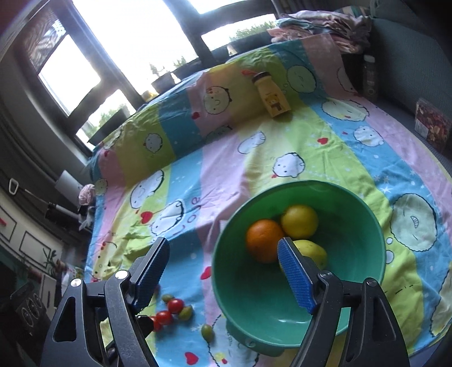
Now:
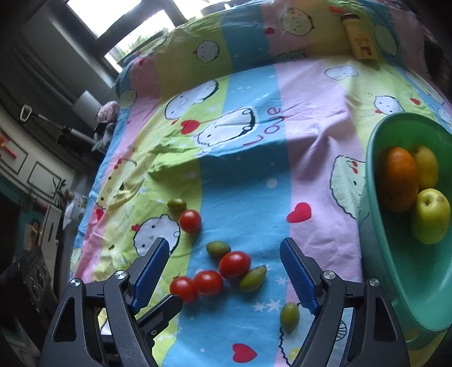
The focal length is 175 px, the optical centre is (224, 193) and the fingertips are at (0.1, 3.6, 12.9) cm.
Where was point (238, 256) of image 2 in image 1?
[176, 301]
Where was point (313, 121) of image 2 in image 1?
[213, 209]
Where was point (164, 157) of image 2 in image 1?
[133, 243]
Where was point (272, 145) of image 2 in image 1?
[188, 233]
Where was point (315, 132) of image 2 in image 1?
[212, 219]
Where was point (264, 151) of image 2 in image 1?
[184, 238]
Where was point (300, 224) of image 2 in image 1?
[207, 279]
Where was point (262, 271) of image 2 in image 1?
[189, 308]
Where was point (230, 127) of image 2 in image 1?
[168, 218]
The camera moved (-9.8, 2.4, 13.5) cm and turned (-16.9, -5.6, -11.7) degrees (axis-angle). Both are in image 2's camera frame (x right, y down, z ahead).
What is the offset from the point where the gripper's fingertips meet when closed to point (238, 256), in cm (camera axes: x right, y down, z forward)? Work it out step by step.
In image 1: (176, 301)
Lens distortion: too large to triangulate
Depth by eye ≈ 16.0 cm
Right of the camera ≈ 1.3 cm
Down from the camera ≈ 6.1 cm
Offset = (right, down, depth) − fingertips = (1.3, 6.1, 16.0) − (0.1, 3.6, 12.9) = (1.2, 2.5, 3.1) cm
Between the fingers? no
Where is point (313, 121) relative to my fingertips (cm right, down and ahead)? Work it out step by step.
In image 1: (213, 209)
Lens distortion: too large to triangulate
Depth by eye ≈ 18.9 cm
Right of the camera ≈ 11.4 cm
Down from the camera ≈ -9.2 cm
Offset = (right, down, depth) − fingertips = (11.4, -9.2, 18.9) − (0.1, 3.6, 12.9) = (11.3, -12.8, 6.0) cm
Between the fingers? no
